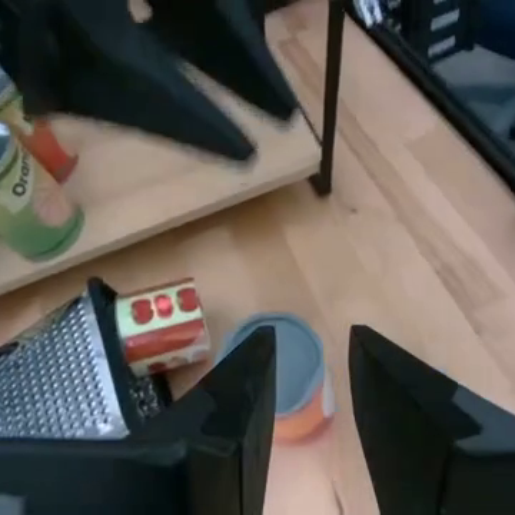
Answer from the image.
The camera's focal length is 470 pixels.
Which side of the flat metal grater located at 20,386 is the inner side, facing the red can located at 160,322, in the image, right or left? Right.
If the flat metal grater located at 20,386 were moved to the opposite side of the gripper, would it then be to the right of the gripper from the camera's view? Yes.
